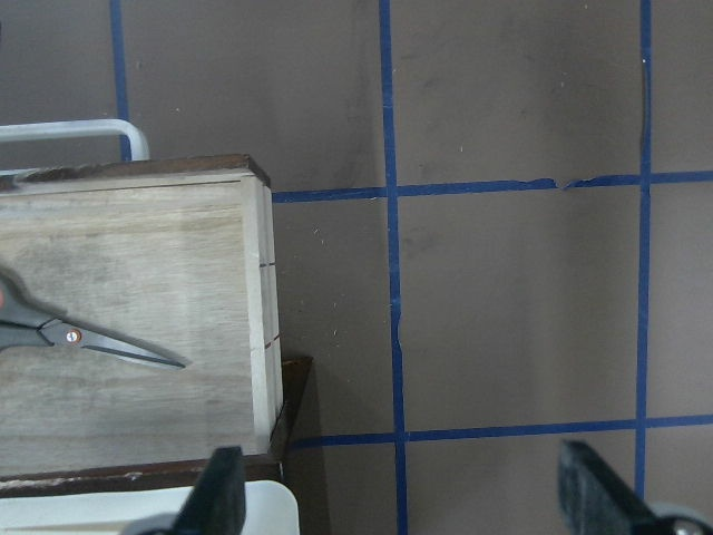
- How much approach distance remains between the fingertips and the scissors?
- 200 millimeters more.
- Compared with the jaws, is the scissors on the left or the right?
- Easy: left.
